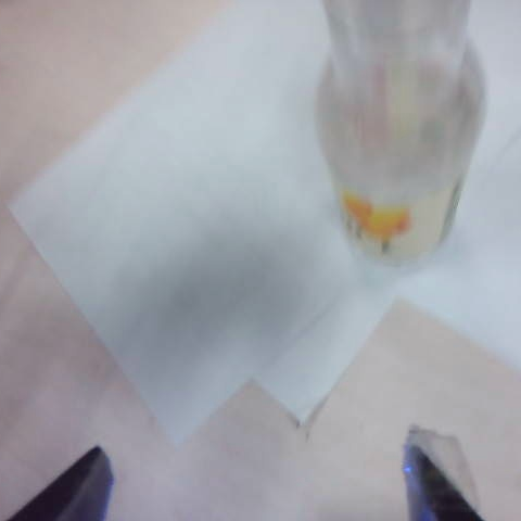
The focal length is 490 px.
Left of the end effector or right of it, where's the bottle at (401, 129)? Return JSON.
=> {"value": "right"}
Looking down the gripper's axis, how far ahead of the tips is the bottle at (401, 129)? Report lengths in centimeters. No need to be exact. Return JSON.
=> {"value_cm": 10}
